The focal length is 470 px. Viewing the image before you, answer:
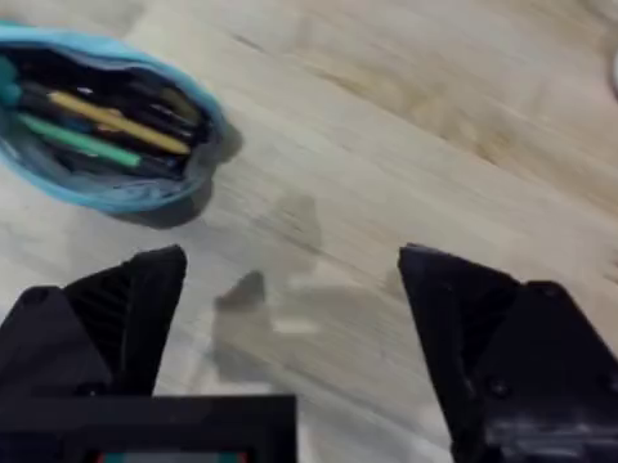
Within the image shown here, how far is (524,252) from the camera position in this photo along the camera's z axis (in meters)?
0.392

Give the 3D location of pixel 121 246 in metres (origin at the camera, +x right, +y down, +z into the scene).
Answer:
(-0.152, 0.012, 0.375)

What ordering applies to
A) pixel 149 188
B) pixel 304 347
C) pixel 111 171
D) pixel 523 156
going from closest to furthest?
pixel 149 188 → pixel 111 171 → pixel 304 347 → pixel 523 156

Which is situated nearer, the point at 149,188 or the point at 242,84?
the point at 149,188

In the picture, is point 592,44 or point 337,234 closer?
point 337,234

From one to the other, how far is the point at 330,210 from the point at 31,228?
24.4 cm

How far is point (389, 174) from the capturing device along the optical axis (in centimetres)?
39.3

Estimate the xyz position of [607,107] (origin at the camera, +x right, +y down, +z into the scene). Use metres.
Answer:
(0.252, -0.106, 0.408)

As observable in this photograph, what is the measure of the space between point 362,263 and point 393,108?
0.133 m

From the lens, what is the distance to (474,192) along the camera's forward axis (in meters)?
0.395

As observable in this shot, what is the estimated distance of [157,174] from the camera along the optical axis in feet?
1.127

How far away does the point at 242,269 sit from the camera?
37.9cm

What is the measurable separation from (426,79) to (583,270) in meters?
0.204

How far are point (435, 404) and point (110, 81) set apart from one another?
1.177ft

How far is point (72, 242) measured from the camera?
1.226 ft

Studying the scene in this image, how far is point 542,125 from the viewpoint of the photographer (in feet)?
1.325

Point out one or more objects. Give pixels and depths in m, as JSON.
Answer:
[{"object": "green pen", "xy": [77, 142], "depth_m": 0.345}, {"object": "yellow pen", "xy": [116, 122], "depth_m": 0.354}]

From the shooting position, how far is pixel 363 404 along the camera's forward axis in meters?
0.372
